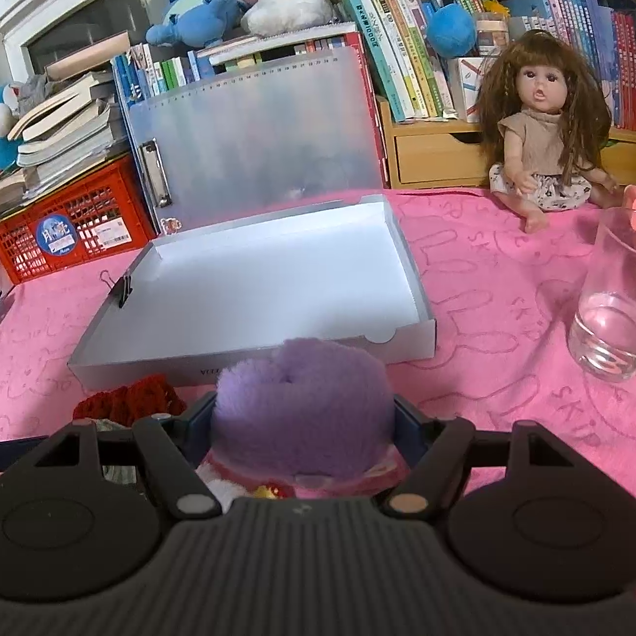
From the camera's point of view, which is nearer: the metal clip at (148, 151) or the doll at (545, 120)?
doll

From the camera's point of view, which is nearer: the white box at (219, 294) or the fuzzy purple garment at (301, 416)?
fuzzy purple garment

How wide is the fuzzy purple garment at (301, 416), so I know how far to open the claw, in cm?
6.0

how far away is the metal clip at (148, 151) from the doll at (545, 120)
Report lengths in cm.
51.6

